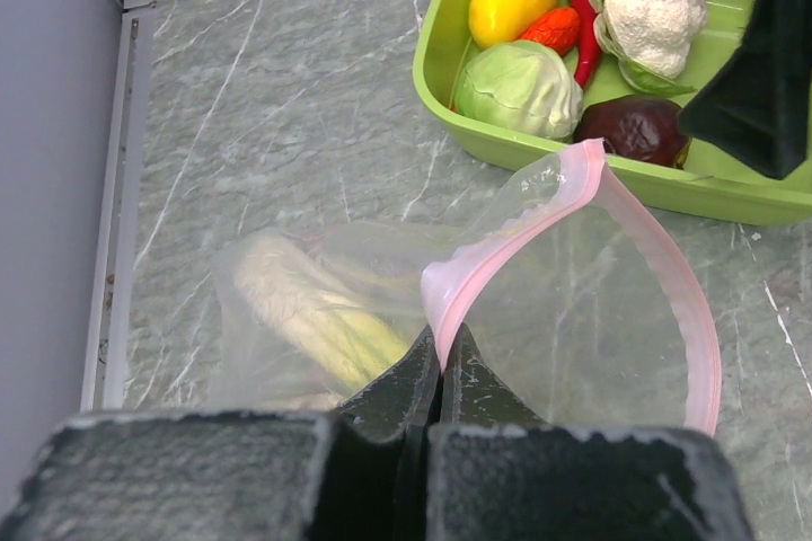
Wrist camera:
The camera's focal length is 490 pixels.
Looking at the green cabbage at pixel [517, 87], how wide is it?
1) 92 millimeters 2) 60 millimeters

1

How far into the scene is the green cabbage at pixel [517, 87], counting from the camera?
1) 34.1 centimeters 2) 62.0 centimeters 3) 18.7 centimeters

1

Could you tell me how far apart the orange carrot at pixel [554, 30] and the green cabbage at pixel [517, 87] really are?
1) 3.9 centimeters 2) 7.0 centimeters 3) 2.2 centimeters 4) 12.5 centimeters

4

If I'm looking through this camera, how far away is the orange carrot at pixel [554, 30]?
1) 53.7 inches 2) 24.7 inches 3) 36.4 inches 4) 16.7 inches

4

